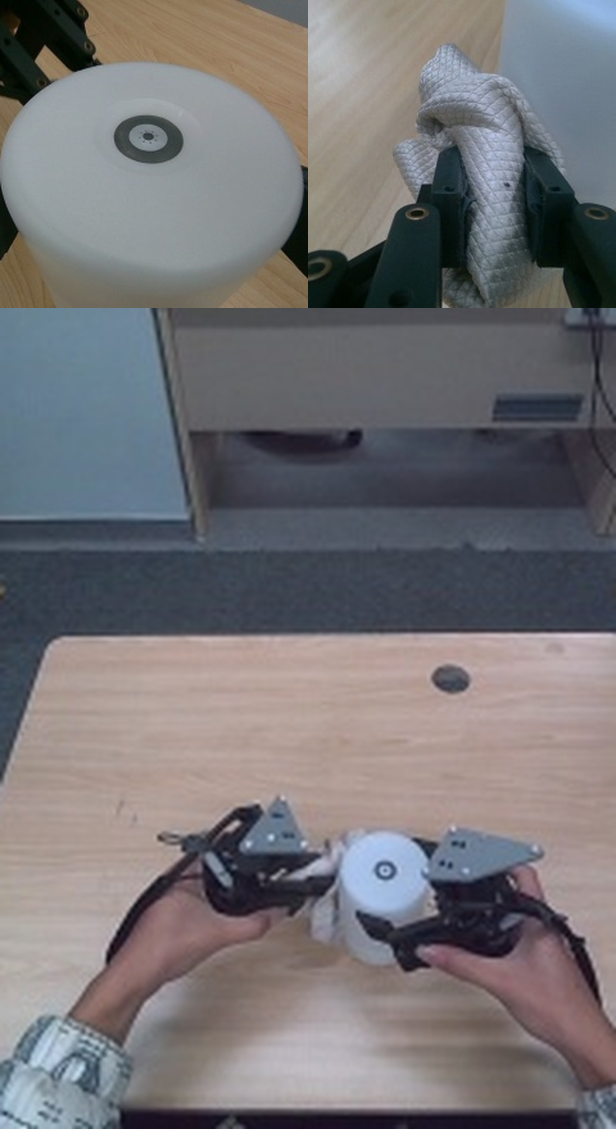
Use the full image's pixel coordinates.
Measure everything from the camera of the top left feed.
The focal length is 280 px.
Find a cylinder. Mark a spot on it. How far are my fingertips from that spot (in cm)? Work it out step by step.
Where the fingertips would meet: pixel (138, 170), depth ≈ 11.2 cm
Cylinder: pixel (146, 193), depth ≈ 6.0 cm
Forward = object depth − fingertip depth = 6.0 − 11.2 = -5.2 cm
Right of the fingertips ≈ -0.2 cm
Down from the fingertips ≈ 0.2 cm
Total distance = √(forward² + right² + down²) = √((-5.2)² + (-0.2)² + 0.2²) = 5.2 cm
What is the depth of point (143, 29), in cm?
39.8
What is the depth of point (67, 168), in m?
0.064
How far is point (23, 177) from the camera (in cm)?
6.3
